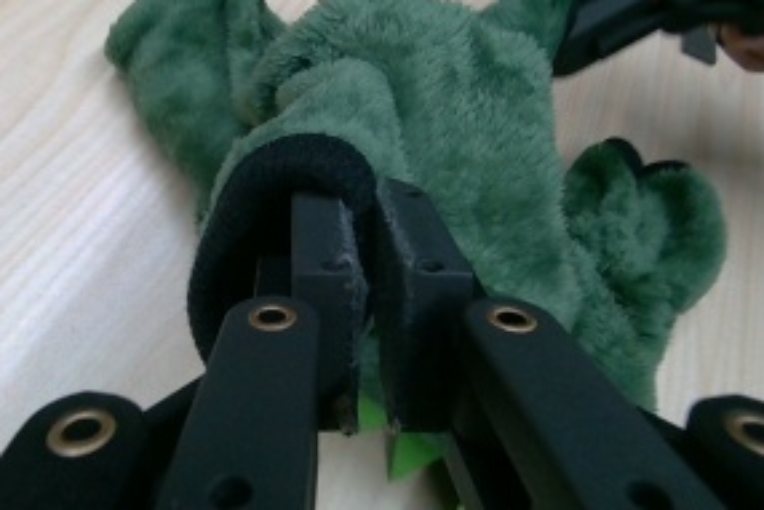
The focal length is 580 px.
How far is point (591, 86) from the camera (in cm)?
31.4
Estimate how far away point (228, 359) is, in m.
0.062
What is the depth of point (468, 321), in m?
0.070
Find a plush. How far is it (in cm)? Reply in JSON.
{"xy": [394, 89], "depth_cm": 13.7}
